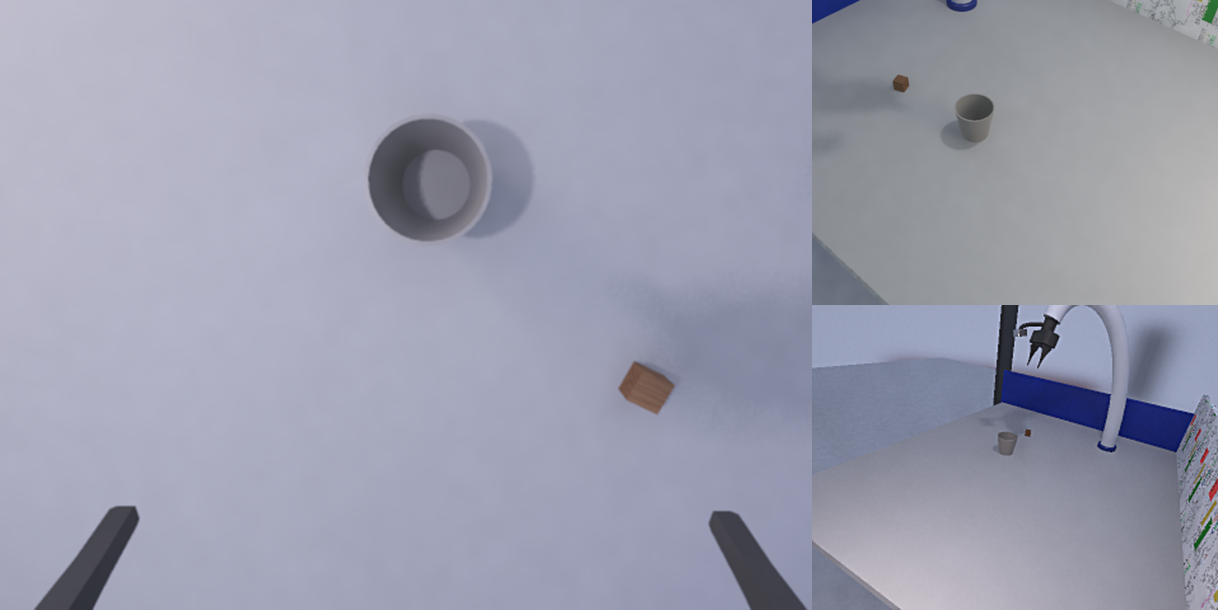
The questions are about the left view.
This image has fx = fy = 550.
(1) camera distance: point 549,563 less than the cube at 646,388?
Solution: no
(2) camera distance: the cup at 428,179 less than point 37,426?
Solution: yes
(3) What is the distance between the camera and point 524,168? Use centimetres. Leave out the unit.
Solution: 43.0
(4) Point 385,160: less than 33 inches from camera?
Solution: yes
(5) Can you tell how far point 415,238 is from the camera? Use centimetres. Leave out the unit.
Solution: 37.8
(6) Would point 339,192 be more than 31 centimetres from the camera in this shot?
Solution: yes
